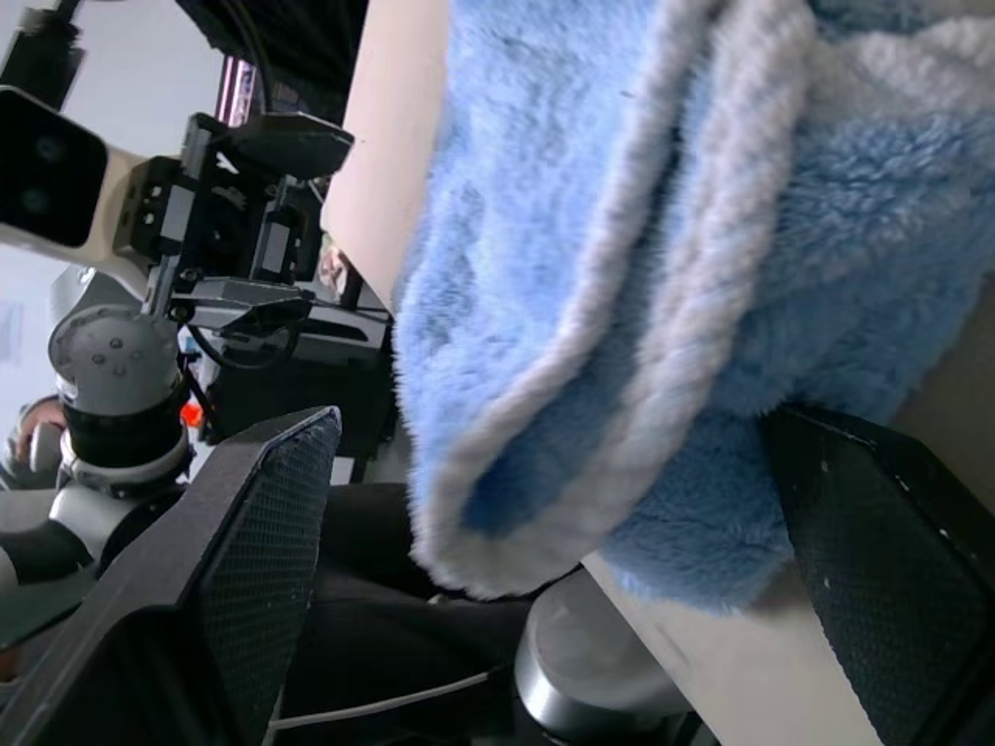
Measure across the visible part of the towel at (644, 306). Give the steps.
Actual span ~ 9.4 cm
Opposite edges: (398, 306), (972, 306)
Apparent span = 972 - 398 = 574 px
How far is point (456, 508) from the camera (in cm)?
8.3
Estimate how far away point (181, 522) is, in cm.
6.4
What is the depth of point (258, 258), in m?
0.239
